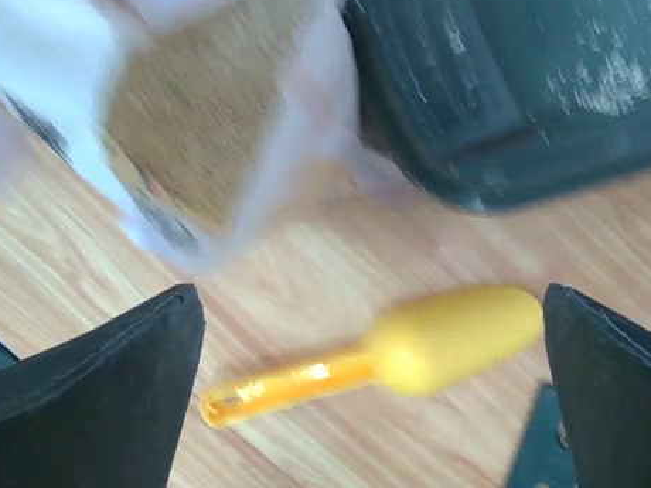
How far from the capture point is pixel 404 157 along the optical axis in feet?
1.057

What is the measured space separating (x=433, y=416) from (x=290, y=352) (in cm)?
10.8

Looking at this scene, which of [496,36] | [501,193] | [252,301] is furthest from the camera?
[252,301]

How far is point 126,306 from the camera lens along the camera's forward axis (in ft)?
1.421

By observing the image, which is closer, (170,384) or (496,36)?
(170,384)

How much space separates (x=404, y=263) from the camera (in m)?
0.405

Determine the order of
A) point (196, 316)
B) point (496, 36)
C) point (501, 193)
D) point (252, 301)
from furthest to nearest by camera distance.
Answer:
point (252, 301) > point (496, 36) > point (501, 193) > point (196, 316)

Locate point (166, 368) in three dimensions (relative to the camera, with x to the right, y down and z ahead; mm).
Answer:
(-32, 25, 127)

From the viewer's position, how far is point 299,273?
16.32 inches

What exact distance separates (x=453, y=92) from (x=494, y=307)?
0.479 ft

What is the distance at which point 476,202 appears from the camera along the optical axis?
31.4cm

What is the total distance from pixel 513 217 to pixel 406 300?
9.0 centimetres

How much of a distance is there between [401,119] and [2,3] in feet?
0.686

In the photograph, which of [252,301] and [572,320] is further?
[252,301]

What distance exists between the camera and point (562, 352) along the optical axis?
0.131 metres

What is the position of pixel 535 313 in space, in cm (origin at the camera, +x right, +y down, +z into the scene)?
(13.9, 4.6, 39.2)

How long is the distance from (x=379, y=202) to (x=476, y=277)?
0.267 feet

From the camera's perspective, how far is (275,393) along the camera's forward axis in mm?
405

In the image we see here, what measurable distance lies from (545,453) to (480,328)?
0.107m

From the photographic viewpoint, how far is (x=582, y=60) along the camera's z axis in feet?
1.202

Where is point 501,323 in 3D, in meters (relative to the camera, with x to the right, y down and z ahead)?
(0.113, 0.051, 0.383)

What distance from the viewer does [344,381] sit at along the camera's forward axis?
0.399 m
